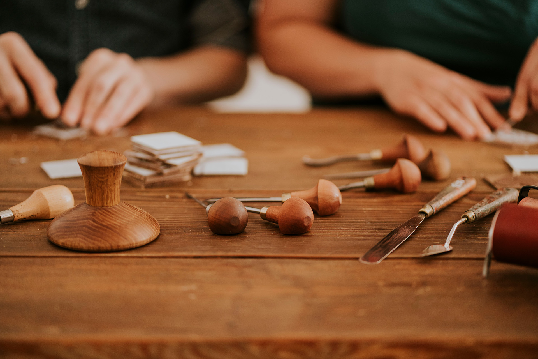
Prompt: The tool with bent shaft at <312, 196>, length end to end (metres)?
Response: 0.124 metres

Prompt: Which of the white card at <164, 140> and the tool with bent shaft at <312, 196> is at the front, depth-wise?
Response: the tool with bent shaft

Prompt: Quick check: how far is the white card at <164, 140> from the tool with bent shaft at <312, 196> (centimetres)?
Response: 18.2 centimetres

